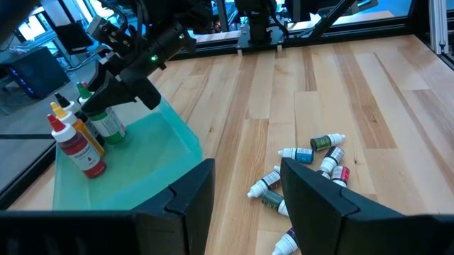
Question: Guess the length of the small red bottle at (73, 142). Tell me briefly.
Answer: around 11.8 centimeters

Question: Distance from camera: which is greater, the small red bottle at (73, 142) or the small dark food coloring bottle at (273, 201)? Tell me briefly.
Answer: The small red bottle lies farther out.

